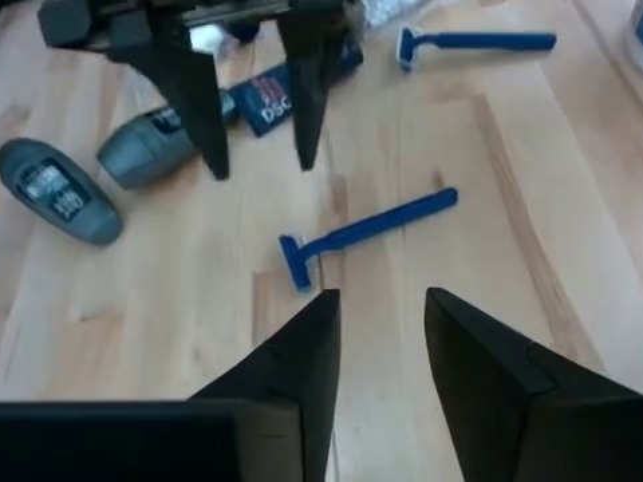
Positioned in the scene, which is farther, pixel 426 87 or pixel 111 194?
pixel 111 194

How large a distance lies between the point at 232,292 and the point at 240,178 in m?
0.090

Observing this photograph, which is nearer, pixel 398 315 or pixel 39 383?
pixel 398 315

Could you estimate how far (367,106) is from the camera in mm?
327

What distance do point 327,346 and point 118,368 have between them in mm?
238

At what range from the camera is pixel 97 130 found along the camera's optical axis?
38.8 centimetres

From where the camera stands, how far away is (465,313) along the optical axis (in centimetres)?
8.8

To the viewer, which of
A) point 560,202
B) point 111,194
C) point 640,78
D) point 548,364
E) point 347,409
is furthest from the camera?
point 111,194

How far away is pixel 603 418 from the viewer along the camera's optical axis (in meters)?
0.044

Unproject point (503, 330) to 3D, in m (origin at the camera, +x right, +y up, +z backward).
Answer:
(0.034, -0.017, -0.080)

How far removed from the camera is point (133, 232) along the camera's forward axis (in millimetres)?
323

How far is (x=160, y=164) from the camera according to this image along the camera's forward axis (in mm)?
317

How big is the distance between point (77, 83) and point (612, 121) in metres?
0.459

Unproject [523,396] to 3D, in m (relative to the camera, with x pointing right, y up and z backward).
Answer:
(0.028, -0.022, -0.059)

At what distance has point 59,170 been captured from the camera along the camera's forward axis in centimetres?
32.1

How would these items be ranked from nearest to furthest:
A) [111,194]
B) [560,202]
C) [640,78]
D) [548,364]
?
1. [548,364]
2. [560,202]
3. [640,78]
4. [111,194]

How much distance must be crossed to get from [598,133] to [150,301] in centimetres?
31.0

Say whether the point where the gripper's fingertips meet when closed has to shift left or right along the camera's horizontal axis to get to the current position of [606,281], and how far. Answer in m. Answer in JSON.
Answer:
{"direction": "right", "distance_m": 0.137}

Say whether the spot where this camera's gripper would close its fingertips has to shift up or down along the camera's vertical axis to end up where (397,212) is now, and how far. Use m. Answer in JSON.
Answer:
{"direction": "up", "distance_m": 0.036}

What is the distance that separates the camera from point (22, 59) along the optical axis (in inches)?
18.69

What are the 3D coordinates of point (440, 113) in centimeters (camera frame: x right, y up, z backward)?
(8.5, 9.2, -30.8)

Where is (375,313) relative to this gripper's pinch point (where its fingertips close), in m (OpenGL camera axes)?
(0.014, -0.024, -0.141)

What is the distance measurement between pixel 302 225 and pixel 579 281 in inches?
6.63

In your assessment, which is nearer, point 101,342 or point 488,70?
point 101,342

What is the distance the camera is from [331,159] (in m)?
0.311

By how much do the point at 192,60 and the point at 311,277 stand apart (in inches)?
5.39

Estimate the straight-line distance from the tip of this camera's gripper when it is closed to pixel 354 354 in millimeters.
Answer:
141
